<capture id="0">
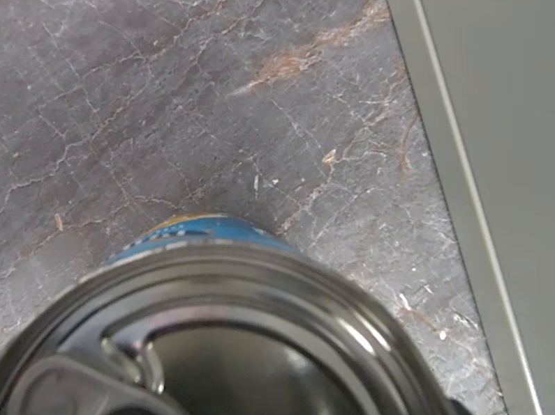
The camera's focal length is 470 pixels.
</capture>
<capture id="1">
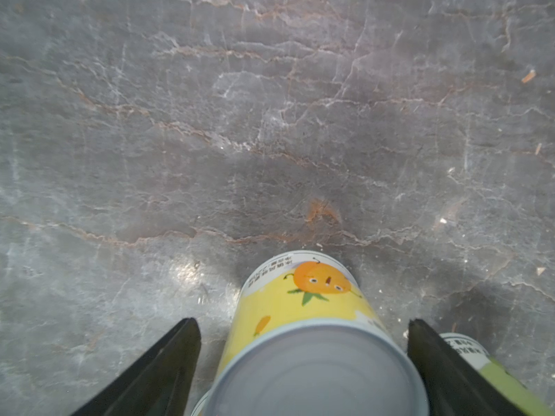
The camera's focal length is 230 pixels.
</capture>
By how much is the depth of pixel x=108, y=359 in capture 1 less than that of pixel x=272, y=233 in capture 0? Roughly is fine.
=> 2in.
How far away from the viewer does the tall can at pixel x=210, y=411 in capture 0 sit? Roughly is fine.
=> Roughly 3in.
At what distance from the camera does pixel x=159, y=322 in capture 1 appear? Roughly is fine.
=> Roughly 5in.
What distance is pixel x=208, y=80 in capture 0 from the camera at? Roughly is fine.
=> Roughly 7in.
